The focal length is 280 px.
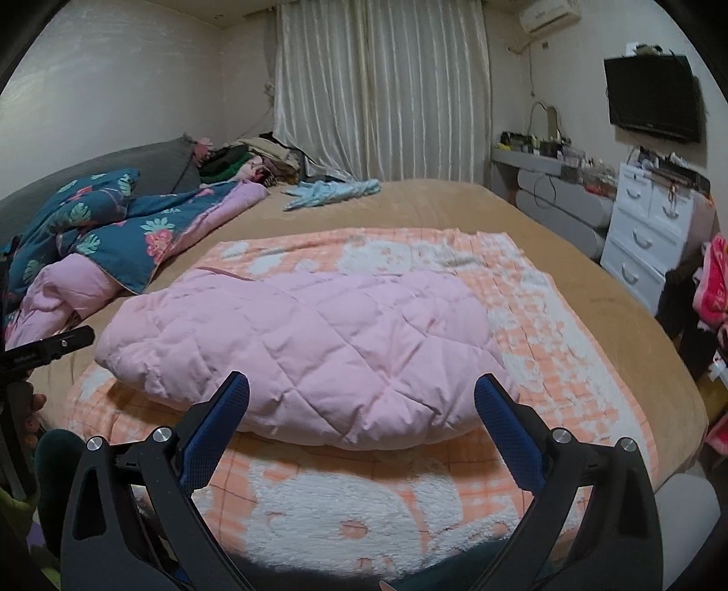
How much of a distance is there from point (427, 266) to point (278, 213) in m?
0.850

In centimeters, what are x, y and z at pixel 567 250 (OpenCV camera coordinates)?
(62.9, -14.8, 67.9)

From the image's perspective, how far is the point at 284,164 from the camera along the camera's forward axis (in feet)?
7.257

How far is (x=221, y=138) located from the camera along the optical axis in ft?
7.965

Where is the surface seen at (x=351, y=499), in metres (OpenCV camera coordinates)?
(-0.011, 0.201, 0.226)

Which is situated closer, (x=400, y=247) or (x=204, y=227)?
(x=400, y=247)

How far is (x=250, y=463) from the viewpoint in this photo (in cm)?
25.9

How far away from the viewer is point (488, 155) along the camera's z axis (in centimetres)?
245.3

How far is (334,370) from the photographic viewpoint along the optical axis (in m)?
0.266

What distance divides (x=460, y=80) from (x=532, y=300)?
9.128 feet

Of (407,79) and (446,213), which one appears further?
(407,79)

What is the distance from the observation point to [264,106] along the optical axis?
237.3 cm

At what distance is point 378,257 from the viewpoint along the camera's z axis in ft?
2.300

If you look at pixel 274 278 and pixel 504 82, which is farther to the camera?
pixel 504 82

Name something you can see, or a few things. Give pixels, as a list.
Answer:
- wall TV [655,98]

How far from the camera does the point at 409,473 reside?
243 millimetres

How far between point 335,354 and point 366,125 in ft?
9.108

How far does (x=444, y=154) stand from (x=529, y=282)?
2.494 meters
